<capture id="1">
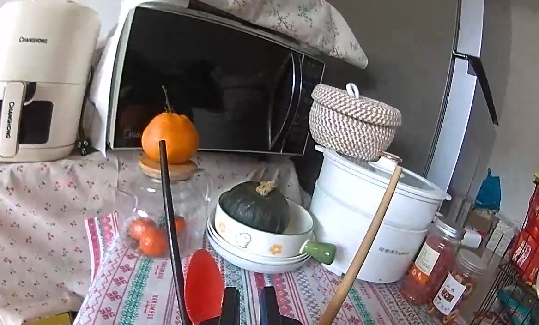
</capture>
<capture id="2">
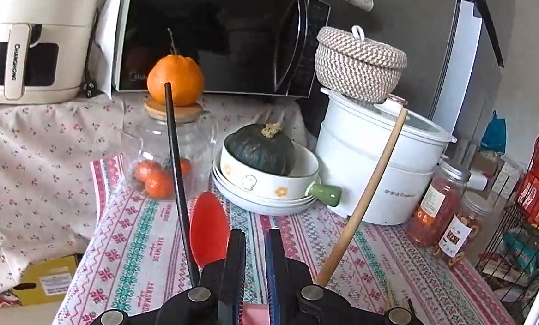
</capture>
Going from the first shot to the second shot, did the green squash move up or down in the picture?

up

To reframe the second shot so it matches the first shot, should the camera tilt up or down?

up

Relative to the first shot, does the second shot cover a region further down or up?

down

